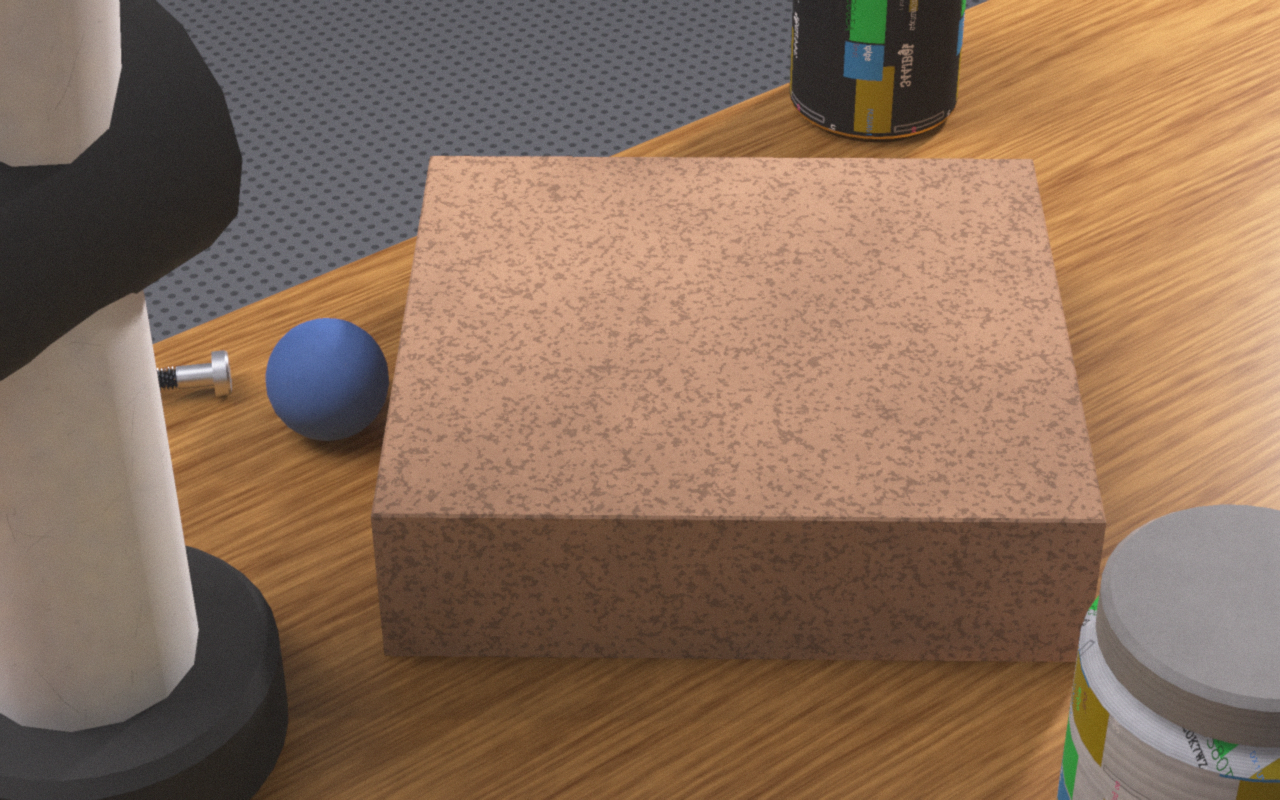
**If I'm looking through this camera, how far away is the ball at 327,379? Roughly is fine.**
0.77 metres, roughly.

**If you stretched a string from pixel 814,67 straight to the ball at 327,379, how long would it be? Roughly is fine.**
Roughly 0.26 metres in a straight line.

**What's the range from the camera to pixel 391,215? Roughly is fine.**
Roughly 2.40 metres.

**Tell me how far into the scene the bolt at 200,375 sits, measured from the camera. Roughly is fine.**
Roughly 0.80 metres from the viewpoint.

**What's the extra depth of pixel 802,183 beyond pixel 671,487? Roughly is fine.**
Pixel 802,183 is farther by 0.12 metres.

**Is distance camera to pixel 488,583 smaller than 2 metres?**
yes

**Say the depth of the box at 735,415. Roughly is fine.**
About 0.71 metres from the camera.

